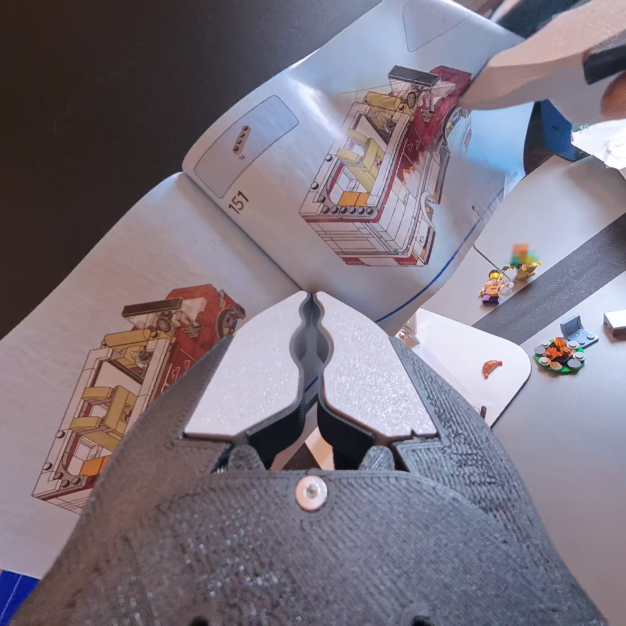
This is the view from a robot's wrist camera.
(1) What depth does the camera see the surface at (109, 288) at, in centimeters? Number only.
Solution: 13.1
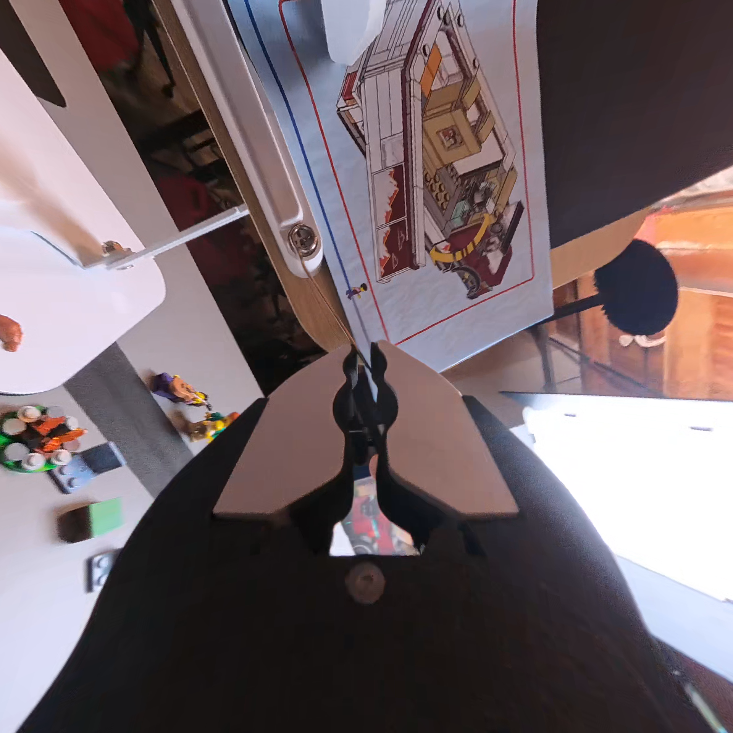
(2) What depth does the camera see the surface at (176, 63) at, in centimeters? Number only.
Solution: 228.0
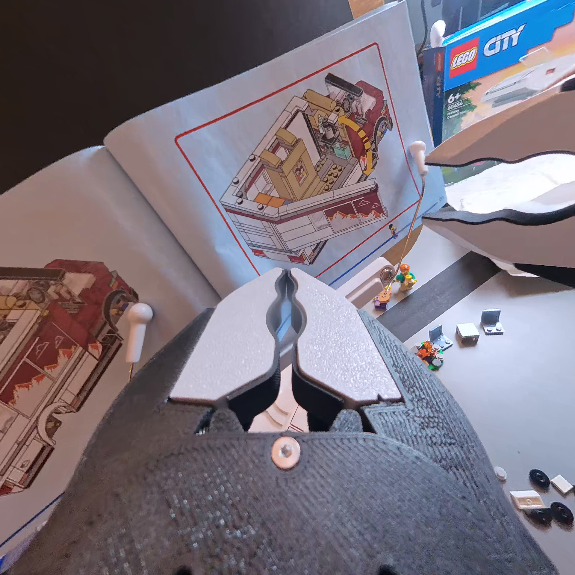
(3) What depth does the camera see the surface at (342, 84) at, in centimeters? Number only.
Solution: 13.4
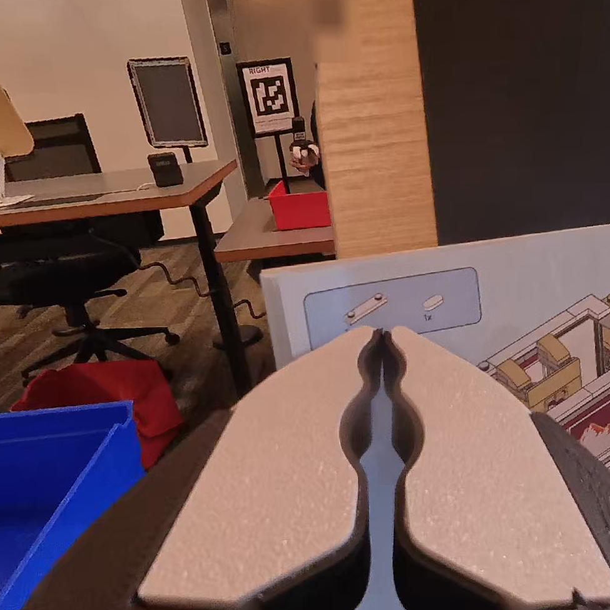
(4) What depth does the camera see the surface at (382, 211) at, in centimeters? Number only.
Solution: 15.4
